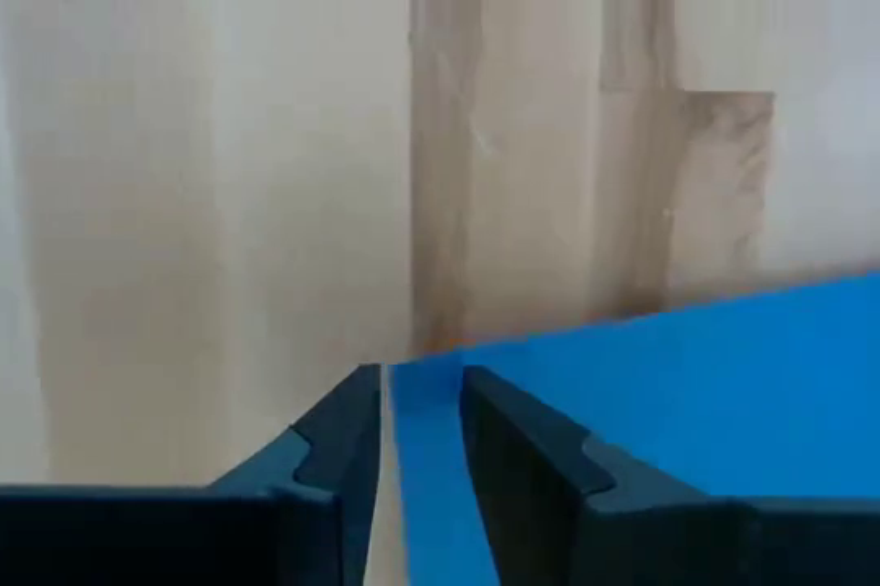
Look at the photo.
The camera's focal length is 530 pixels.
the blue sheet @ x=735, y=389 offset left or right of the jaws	7.8cm right
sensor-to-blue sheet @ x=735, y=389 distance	12.9cm
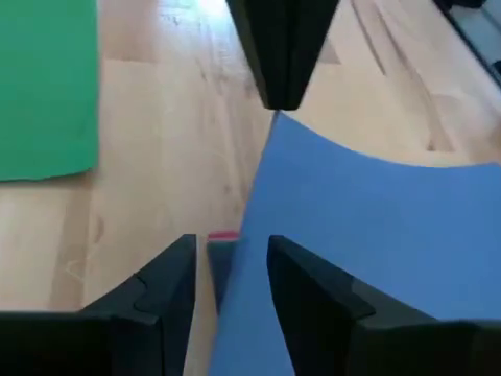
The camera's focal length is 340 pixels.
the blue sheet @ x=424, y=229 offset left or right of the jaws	14.3cm right
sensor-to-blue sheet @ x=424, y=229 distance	23.3cm
